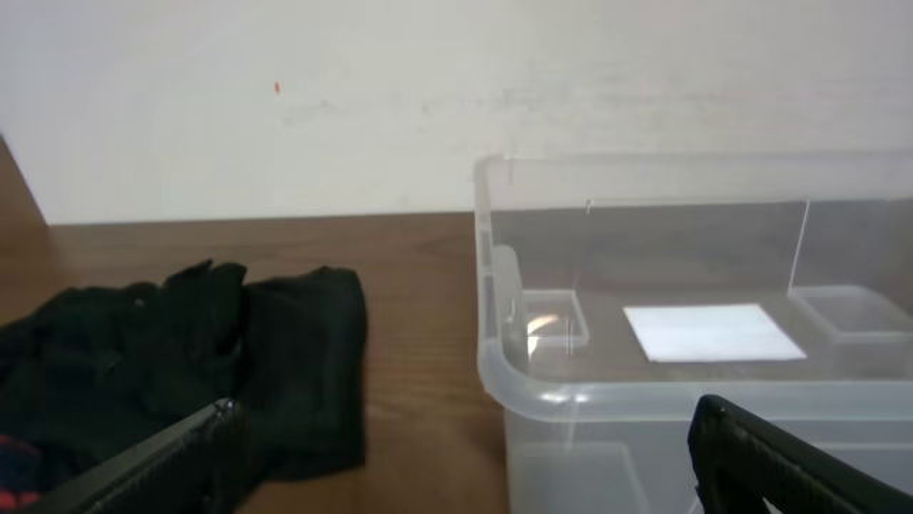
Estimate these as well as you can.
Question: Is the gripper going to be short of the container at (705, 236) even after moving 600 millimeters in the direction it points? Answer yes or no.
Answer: No.

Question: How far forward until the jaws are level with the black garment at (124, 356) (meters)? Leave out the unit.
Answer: 0.163

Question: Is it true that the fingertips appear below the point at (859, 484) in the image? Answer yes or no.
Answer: No.

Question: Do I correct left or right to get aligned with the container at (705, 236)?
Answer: right

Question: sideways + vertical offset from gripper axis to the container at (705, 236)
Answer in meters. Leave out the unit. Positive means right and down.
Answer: 0.216, 0.089

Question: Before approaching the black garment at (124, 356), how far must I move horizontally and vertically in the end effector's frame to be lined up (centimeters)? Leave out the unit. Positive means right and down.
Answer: -21.2, 11.2

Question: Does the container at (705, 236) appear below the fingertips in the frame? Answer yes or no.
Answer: No.

